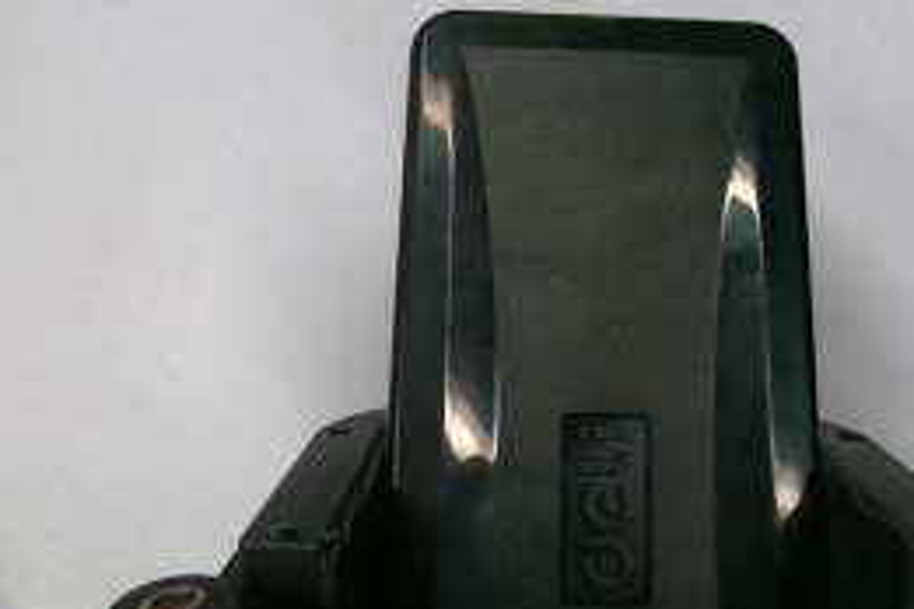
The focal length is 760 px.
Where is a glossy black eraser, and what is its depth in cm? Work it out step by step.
Location: (600, 393)
Edges: (390, 420), (814, 420)
Size in pixels = 814 − 390 = 424 px
Actual size ≈ 4.3 cm
Distance from the camera = focal length × actual size ÷ size in pixels = 760 × 4.3 ÷ 424 = 7.7 cm
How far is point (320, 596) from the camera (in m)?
0.062
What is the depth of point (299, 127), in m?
0.167
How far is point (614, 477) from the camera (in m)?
0.076
